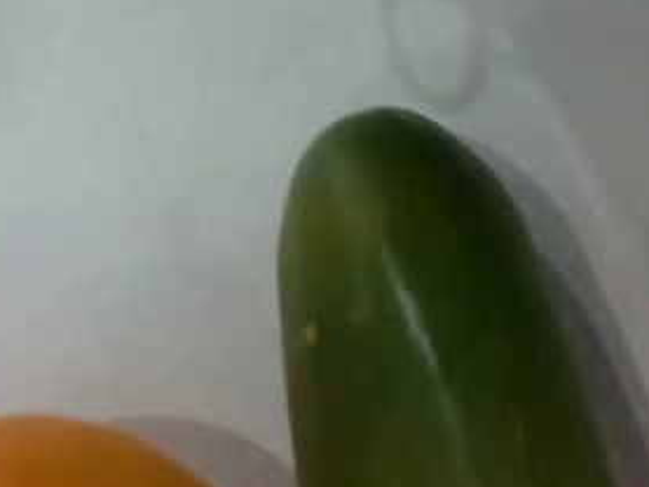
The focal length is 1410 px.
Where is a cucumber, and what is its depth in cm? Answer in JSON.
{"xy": [462, 408], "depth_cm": 19.1}
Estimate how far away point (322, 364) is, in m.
0.208
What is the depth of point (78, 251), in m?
0.254
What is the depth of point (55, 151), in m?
0.262
